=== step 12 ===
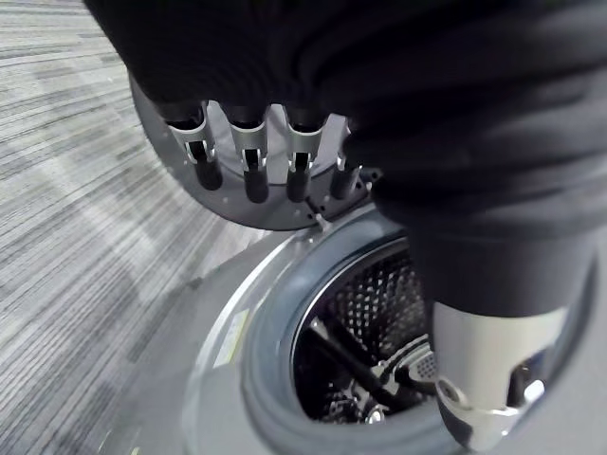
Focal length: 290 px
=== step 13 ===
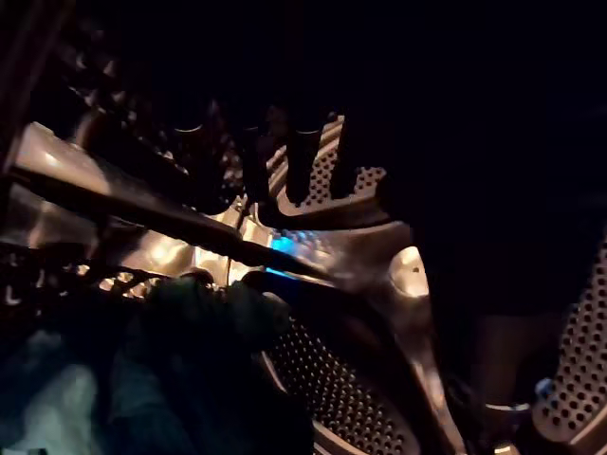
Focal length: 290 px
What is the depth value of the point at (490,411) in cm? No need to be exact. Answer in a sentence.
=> The camera is 14 centimeters from the point at (490,411).
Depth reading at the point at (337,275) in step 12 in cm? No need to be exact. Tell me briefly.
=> 46 centimeters from the camera.
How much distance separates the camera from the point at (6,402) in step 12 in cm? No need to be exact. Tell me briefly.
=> 35 centimeters or so.
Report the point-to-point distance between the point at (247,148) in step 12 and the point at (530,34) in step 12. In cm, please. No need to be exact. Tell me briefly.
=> Around 14 centimeters, point to point.
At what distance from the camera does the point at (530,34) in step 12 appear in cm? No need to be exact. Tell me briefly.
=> Somewhere near 4 centimeters.
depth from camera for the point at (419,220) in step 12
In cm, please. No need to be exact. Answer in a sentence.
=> The camera is 6 centimeters from the point at (419,220) in step 12.
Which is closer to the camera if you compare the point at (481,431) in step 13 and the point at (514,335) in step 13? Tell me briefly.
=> Closer: the point at (514,335) in step 13
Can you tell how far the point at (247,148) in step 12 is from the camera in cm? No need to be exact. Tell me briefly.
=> 16 centimeters or so.
